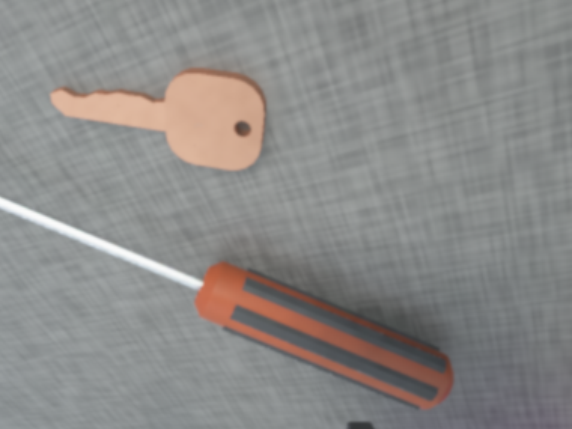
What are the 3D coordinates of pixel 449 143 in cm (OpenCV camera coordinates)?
(3.4, -1.5, 12.4)

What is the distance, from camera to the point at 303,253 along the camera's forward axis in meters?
0.148

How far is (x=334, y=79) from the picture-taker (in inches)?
4.67

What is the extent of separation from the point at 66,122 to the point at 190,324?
7.4 centimetres

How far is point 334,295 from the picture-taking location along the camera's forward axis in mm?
155

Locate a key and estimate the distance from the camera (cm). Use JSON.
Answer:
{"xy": [185, 115], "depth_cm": 12.4}

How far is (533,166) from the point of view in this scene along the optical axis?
12.4 centimetres

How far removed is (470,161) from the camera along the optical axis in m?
0.126

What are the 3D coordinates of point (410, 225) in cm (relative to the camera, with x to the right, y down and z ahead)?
(3.0, 0.3, 13.7)

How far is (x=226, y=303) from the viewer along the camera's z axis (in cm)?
14.0

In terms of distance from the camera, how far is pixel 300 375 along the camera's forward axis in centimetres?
17.9

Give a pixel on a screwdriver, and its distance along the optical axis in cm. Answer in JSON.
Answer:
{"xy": [274, 315], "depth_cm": 14.2}

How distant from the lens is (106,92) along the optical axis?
125 millimetres
